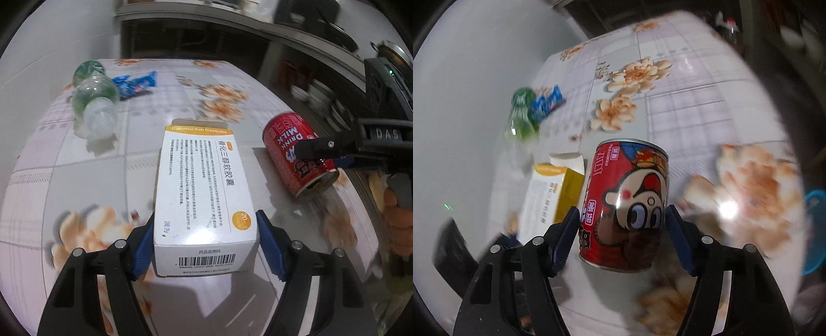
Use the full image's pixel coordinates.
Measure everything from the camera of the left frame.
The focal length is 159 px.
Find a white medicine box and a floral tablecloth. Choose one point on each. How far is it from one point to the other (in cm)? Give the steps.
White medicine box: pixel (204, 176), depth ≈ 11.7 cm
Floral tablecloth: pixel (77, 181), depth ≈ 12.1 cm
Difference in the image plane ≈ 12.8 cm
Depth difference = 12.1 − 11.7 = 0.4 cm
Straight-line distance = √(difference in the image plane² + depth difference²) = √(12.8² + 0.4²) = 12.8 cm
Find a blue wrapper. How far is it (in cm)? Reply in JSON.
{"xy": [137, 83], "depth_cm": 22.0}
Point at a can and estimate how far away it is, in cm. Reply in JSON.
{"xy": [291, 147], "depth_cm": 14.1}
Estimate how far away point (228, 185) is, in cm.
11.6
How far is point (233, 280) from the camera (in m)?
0.100
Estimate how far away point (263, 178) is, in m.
0.169
